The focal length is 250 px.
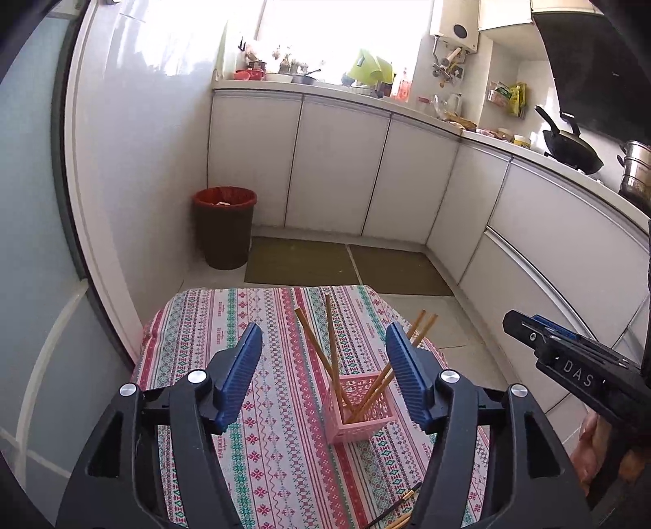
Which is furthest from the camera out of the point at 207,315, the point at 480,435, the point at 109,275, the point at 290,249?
the point at 290,249

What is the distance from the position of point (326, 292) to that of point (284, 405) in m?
0.288

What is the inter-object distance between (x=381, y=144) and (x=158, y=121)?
3.000 ft

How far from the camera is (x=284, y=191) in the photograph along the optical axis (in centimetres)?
112.7

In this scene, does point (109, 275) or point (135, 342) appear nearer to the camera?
point (109, 275)

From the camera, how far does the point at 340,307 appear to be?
0.552 m

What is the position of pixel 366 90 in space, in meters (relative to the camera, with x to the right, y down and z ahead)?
(0.248, -1.060, 1.234)

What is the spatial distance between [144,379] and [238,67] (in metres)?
1.560

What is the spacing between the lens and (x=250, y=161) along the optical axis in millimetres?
1021

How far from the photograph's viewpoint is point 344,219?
1253 mm

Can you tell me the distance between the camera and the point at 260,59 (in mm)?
1132

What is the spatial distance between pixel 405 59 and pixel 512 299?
1.623m

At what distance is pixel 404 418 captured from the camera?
1.162 feet

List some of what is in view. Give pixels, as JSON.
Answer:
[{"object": "window", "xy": [346, 36]}]

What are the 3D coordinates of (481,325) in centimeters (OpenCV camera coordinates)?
(67.2, 25.6, 91.5)

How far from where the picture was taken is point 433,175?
3.736 ft

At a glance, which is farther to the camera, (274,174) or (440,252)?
(440,252)

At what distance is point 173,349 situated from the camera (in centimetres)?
38.3
